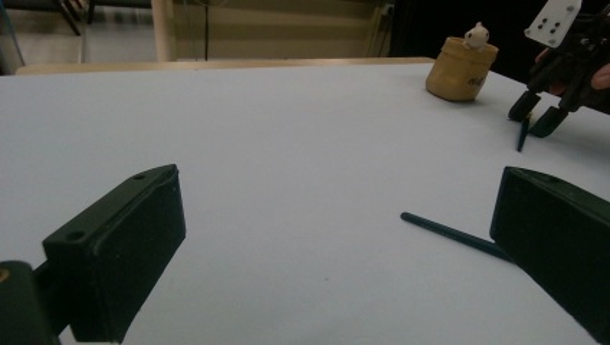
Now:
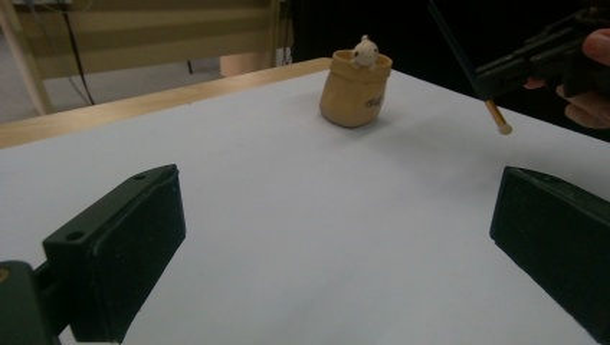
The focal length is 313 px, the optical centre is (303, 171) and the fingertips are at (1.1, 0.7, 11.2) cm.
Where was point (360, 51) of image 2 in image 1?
[473, 33]
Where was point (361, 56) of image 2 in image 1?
[473, 39]
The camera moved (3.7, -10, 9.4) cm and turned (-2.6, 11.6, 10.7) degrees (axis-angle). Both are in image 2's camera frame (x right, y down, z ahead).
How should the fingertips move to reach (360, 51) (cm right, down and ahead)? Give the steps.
Match in image 1: (473, 33)
Lens distortion: small
With the camera's turn undone = (473, 33) rotated by (2.6, -11.6, -10.7) degrees = (374, 5)
Disparity in y = 5 - 51 = -46 px
Pixels from centre = 5 - 171 = -166 px
Depth = (focal length * move down - pixels from centre * move ahead) / disparity = (313 * (-10) - (-166) * 9.4) / (-46) = (-3130 - (-1560.4)) / (-46) = -1569.6 / (-46) = 34.1 cm
Right of the camera = (x - centre x) * depth / focal length = (360 - 303) * 34.1 / 313 = 6.2 cm
Down from the camera = (y - centre y) * depth / focal length = (51 - 171) * 34.1 / 313 = -13.1 cm
Offset = (right, down, depth) - fingertips = (6.2, -13.1, 34.1) - (1.1, 0.7, 11.2) = (5.1, -13.8, 22.9) cm
Between the fingers? no
